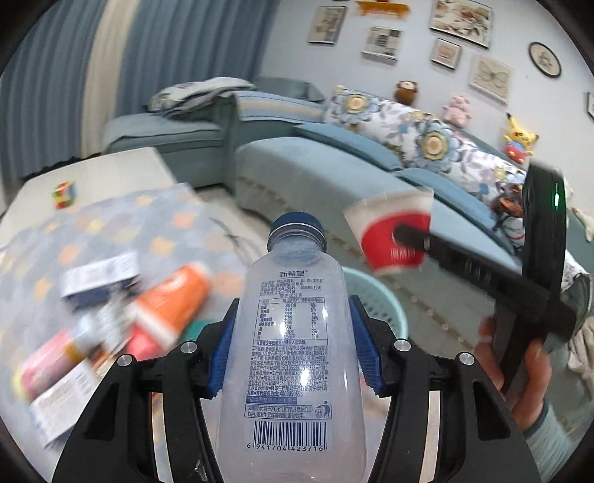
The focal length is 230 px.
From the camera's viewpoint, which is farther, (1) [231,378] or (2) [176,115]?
(2) [176,115]

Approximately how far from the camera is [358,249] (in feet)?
2.709

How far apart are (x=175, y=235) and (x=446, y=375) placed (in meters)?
0.446

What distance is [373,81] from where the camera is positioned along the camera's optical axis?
4.297 feet

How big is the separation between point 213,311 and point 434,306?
27.83 inches

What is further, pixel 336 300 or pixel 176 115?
pixel 176 115

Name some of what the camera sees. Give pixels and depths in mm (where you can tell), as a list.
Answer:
- small colored cube [65, 193]
- dark blue cap [298, 224]
- blue sofa [334, 171]: 874 mm
- patterned cloth [111, 223]: 366 mm
- see-through plastic bottle [290, 357]
- orange pack [175, 297]: 241 mm

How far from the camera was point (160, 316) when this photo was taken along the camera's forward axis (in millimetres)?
216

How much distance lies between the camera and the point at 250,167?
1.114 metres

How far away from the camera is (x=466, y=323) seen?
58.5 cm

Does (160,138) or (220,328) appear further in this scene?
(160,138)

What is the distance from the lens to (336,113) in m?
1.285

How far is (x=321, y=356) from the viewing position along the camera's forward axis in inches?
3.14

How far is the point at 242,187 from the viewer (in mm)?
1208

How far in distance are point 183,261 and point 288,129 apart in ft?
3.753

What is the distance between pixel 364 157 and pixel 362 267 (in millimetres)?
575

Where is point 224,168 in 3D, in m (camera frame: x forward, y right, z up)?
(1.319, -0.452, 0.482)

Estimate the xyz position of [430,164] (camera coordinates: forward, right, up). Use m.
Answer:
(1.007, 0.708, 0.431)
